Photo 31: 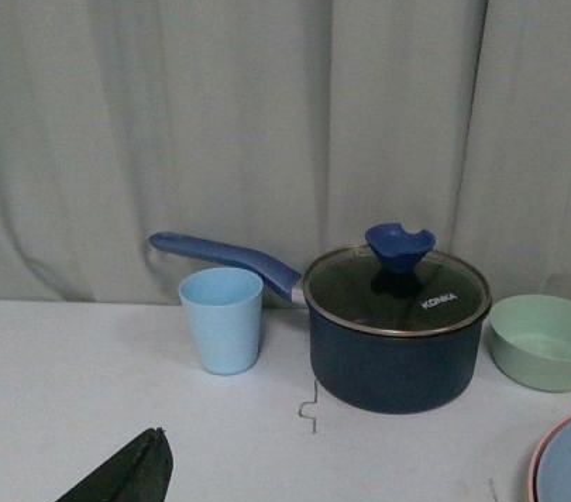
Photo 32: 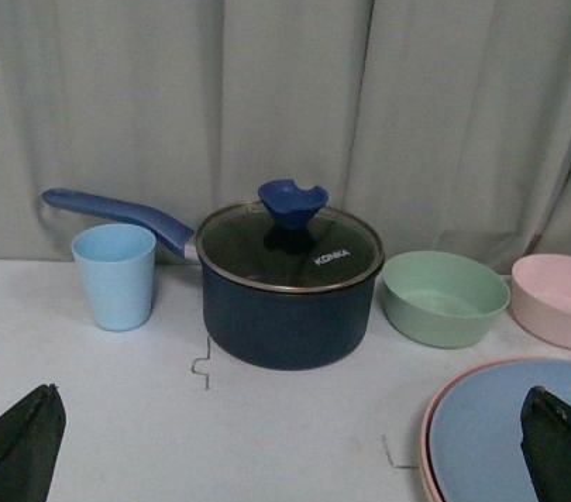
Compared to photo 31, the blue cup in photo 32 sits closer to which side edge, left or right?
left
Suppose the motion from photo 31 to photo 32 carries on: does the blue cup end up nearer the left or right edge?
left
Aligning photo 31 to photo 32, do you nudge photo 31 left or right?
left
